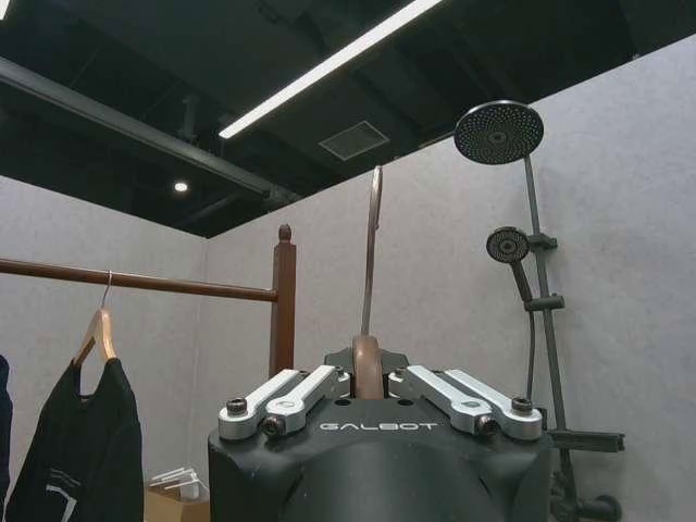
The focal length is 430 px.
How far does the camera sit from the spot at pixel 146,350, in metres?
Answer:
2.363m
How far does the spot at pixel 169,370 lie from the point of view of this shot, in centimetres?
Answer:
243.4cm
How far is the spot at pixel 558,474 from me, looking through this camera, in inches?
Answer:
41.9in
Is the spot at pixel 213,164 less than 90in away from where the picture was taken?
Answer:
no
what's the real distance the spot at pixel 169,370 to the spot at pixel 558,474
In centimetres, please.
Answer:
206.3cm
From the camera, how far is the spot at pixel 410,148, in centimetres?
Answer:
442.3cm
